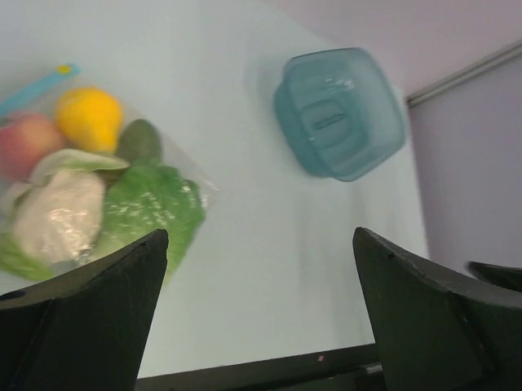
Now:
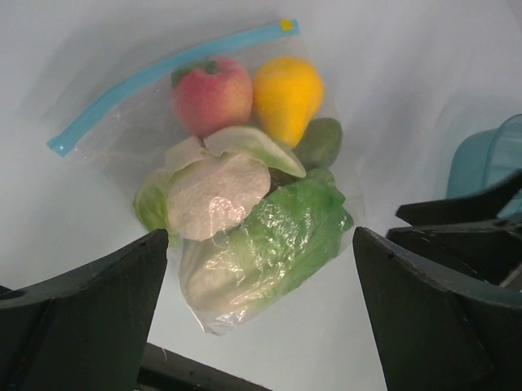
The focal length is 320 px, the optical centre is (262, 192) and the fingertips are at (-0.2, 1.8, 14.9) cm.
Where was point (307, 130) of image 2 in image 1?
[122, 136]
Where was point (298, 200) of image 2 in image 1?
[133, 186]
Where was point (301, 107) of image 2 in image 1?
[102, 120]
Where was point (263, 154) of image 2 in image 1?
[80, 164]
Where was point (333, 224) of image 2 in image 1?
[177, 192]
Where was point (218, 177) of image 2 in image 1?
[47, 196]
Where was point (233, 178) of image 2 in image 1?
[63, 192]
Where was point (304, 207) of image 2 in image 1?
[142, 188]
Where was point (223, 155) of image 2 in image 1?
[47, 179]
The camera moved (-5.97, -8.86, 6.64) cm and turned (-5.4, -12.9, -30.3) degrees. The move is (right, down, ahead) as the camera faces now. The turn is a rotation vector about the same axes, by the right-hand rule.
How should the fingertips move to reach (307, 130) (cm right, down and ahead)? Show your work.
Same point in image 1: (122, 136)
Lens distortion: small
Without the rotation = (122, 136) rotated by (5.4, 12.9, 30.3) degrees = (248, 66)
Disparity in y = 66 − 130 = -64 px
Pixels from centre = 66 − 192 = -126 px
Depth = (focal length × move down − pixels from centre × move ahead) / disparity = (320 × (-8.86) − (-126) × 6.64) / (-64) = (-2835.2 − (-836.64)) / (-64) = -1998.56 / (-64) = 31.2 cm
Right of the camera = (x − centre x) × depth / focal length = (307 − 262) × 31.2 / 320 = 4.4 cm
Down from the camera = (y − centre y) × depth / focal length = (130 − 192) × 31.2 / 320 = -6.0 cm
Offset = (right, down, depth) − fingertips = (4.4, -6.0, 31.2) − (-0.2, 1.8, 14.9) = (4.6, -7.8, 16.3) cm
If I closed now, would that point be between the fingertips? no
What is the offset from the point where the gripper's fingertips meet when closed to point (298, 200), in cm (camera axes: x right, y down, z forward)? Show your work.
Same point in image 1: (133, 186)
Lens distortion: small
Without the rotation = (133, 186) rotated by (5.4, 12.9, 30.3) degrees = (234, 115)
Disparity in y = 115 − 200 = -85 px
Pixels from centre = 115 − 192 = -77 px
Depth = (focal length × move down − pixels from centre × move ahead) / disparity = (320 × (-8.86) − (-77) × 6.64) / (-85) = (-2835.2 − (-511.28)) / (-85) = -2323.92 / (-85) = 27.3 cm
Right of the camera = (x − centre x) × depth / focal length = (298 − 262) × 27.3 / 320 = 3.1 cm
Down from the camera = (y − centre y) × depth / focal length = (200 − 192) × 27.3 / 320 = 0.7 cm
Offset = (right, down, depth) − fingertips = (3.1, 0.7, 27.3) − (-0.2, 1.8, 14.9) = (3.3, -1.1, 12.4) cm
If I closed now, would that point be between the fingertips? no
